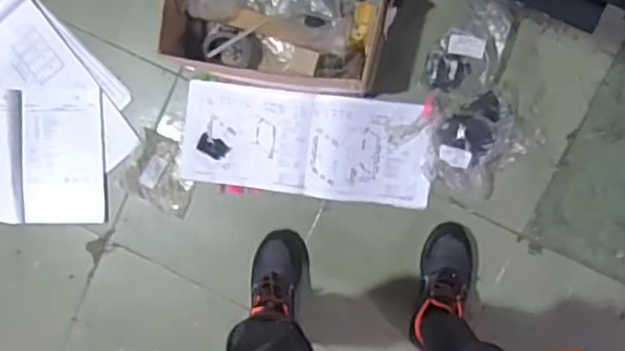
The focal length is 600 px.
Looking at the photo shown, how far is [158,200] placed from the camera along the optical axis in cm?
123.5

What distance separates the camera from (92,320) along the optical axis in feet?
4.194

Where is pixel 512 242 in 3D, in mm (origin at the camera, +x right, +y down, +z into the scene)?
(398, 136, 1217)

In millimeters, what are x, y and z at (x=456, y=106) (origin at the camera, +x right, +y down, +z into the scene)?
(271, -131, 1165)

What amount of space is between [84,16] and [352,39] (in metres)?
0.527

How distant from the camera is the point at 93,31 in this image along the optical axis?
1.192 m

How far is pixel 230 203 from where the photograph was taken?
1.239 metres

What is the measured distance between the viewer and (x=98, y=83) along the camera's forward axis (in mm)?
1208

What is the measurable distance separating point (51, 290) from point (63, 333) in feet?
0.313

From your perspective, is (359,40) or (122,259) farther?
(122,259)

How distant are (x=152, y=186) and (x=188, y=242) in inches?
5.47

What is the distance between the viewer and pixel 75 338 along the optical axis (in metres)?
1.279

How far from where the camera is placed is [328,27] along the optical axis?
3.641 ft

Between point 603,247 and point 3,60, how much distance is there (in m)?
1.237

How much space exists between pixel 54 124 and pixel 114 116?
0.408 feet

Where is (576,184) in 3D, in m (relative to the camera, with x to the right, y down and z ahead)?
(0.507, 0.018, 1.182)

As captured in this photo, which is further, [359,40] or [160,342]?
[160,342]

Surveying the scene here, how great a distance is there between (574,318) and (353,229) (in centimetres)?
45.3

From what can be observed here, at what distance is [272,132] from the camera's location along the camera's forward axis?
119.9 centimetres

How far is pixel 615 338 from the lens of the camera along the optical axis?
3.869ft
